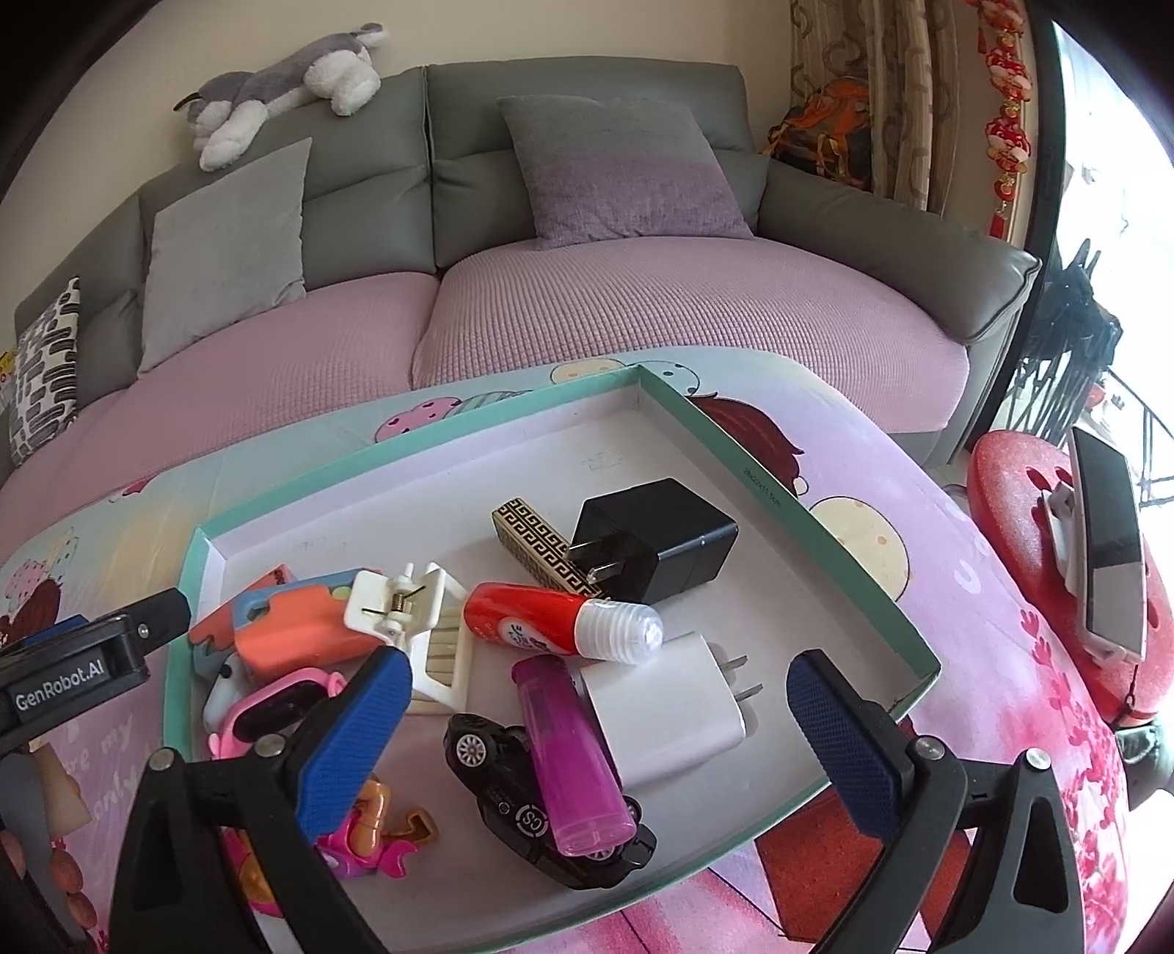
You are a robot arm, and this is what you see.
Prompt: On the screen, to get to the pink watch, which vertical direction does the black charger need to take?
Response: down

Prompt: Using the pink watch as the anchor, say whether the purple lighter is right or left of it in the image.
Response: right

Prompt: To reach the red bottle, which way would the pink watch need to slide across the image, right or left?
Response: right

